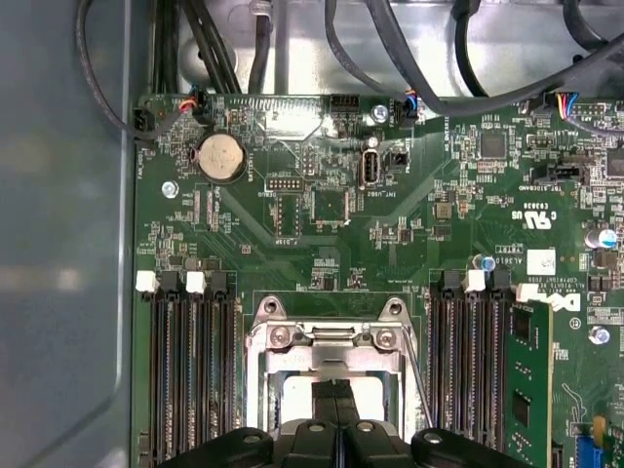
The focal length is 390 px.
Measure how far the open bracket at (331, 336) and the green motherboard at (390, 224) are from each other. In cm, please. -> 5.6
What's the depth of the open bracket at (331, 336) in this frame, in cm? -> 16.8
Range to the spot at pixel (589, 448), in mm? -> 167
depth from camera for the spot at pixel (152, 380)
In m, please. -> 0.172
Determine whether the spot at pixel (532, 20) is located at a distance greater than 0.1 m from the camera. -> Yep
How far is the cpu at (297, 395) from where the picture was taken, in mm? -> 162
